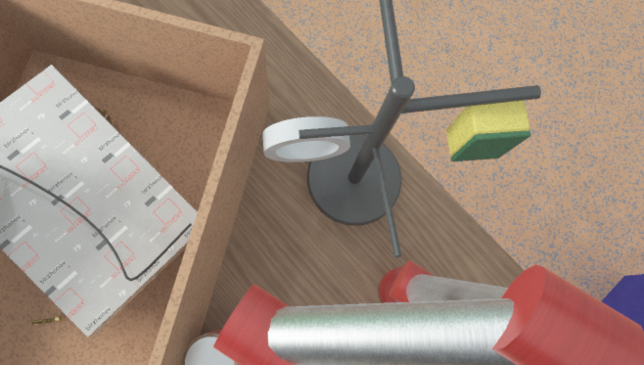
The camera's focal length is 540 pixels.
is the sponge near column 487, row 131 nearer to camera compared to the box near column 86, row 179 yes
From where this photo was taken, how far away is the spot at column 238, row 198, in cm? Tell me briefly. Its depth is about 77.9cm.
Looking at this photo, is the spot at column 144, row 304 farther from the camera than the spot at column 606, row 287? no
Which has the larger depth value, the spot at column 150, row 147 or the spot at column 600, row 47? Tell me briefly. The spot at column 600, row 47.
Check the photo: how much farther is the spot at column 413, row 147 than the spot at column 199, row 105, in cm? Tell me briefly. It's 92.5cm deeper.
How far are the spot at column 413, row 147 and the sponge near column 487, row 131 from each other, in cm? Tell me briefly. That's roughly 123.6cm.
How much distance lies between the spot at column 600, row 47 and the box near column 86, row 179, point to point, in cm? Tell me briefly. About 182.6cm, straight-line.
